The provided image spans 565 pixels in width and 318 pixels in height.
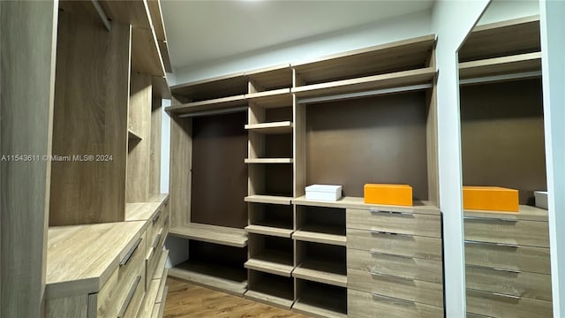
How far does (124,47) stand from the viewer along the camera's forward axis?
3.36ft

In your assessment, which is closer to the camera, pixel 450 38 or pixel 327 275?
pixel 450 38

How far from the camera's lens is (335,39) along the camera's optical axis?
193 centimetres

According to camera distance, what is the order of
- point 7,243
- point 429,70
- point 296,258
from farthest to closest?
1. point 296,258
2. point 429,70
3. point 7,243

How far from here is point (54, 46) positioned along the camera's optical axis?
1.65 feet

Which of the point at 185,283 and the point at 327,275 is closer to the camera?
the point at 327,275

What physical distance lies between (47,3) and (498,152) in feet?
4.84

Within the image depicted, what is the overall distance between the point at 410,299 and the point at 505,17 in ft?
5.19

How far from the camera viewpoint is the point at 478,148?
0.96 m

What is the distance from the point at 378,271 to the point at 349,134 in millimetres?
1132

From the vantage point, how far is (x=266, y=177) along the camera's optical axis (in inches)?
92.0

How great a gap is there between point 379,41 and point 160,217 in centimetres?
220

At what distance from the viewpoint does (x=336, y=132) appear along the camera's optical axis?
2.05 metres

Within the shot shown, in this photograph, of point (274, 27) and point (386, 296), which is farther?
point (274, 27)

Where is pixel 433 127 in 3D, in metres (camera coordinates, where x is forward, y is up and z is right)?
(1.56, 0.23, 1.09)

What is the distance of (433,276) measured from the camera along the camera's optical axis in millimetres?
1388

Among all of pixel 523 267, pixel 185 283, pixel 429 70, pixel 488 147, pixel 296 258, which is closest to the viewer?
pixel 523 267

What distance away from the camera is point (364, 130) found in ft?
6.39

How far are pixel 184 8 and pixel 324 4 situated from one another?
1.06 metres

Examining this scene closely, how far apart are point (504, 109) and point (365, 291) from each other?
1.37 meters

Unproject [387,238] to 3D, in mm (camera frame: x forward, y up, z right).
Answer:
(1492, -555, 733)

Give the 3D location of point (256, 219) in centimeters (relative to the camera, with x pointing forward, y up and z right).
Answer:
(215, -60, -26)

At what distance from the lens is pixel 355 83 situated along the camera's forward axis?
165 centimetres
